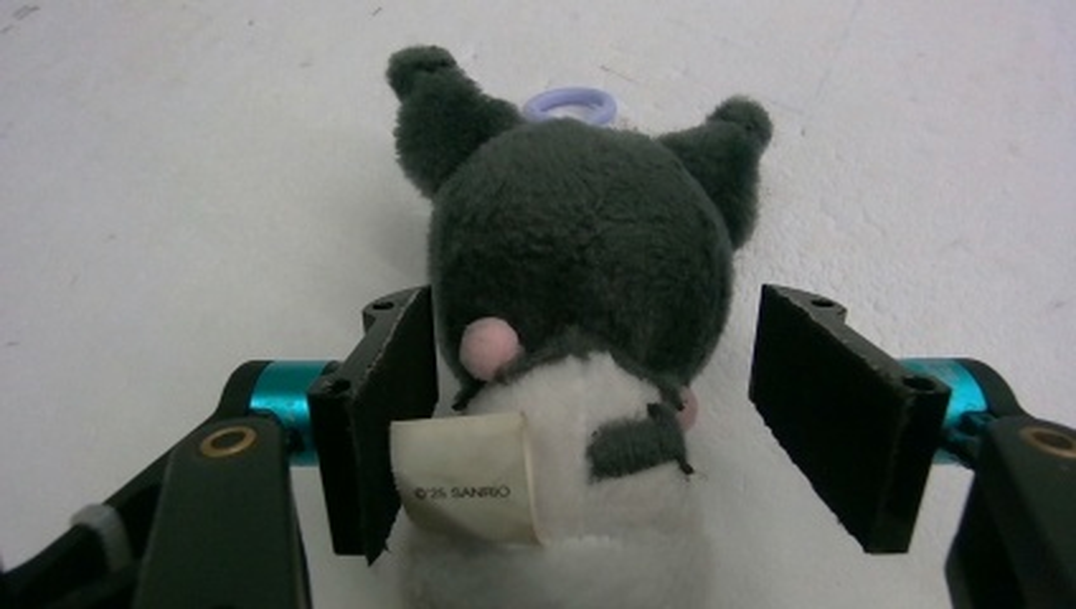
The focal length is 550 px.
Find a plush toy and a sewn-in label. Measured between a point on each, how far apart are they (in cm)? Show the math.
Plush toy: at (592, 224), depth: about 7.4 cm
Sewn-in label: at (460, 455), depth: about 6.0 cm
Offset across the image: about 3.1 cm
Depth offset = 7.4 - 6.0 = 1.4 cm
Total distance = sqrt(offset across the image^2 + depth offset^2) = sqrt(3.1^2 + 1.4^2) = 3.4 cm
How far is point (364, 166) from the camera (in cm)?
16.3
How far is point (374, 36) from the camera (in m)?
0.188
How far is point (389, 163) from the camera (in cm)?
16.3
